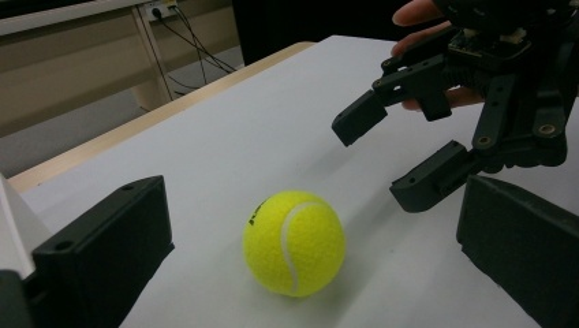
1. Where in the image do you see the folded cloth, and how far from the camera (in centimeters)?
Folded cloth not found.
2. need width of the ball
6.3 cm.
